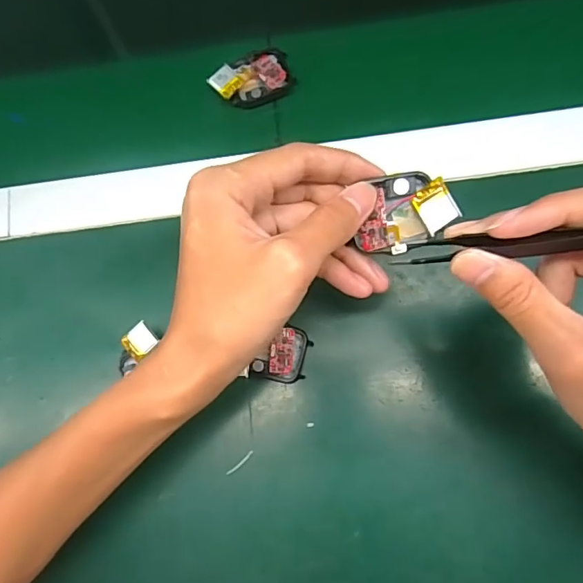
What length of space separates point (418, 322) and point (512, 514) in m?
0.136

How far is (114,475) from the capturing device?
240 mm

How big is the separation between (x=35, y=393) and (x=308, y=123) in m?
0.376

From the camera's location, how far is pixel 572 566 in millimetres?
301

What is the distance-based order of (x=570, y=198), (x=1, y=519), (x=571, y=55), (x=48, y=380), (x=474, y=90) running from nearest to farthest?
(x=570, y=198) < (x=1, y=519) < (x=48, y=380) < (x=571, y=55) < (x=474, y=90)

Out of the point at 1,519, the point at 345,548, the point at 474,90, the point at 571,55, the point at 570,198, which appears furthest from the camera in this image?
the point at 474,90

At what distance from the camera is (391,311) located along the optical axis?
33.2 cm

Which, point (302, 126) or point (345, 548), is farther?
point (302, 126)

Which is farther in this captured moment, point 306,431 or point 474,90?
point 474,90

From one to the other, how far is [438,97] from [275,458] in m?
0.374

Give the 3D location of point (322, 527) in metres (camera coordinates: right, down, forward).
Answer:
(0.020, 0.153, 0.306)

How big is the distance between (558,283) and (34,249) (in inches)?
13.32

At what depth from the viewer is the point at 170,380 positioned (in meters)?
0.217

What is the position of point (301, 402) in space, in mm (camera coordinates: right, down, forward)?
(6, 76, 325)

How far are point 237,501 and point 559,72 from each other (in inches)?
16.47

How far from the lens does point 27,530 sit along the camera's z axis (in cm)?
23.0

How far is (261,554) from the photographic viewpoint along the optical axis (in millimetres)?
304

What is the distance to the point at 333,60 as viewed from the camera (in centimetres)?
50.3

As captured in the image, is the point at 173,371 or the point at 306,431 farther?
the point at 306,431

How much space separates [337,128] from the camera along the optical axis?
21.00 inches

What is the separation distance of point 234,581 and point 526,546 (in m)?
0.188

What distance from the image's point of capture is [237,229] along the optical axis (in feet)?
0.710

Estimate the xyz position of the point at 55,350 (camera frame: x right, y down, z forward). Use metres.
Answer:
(-0.168, 0.043, 0.338)
